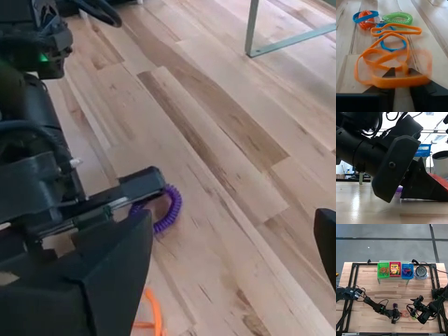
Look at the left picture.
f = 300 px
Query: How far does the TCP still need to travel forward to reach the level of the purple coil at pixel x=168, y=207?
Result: about 16.7 centimetres
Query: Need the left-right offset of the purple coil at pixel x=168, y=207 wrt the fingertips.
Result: left 5.4 centimetres
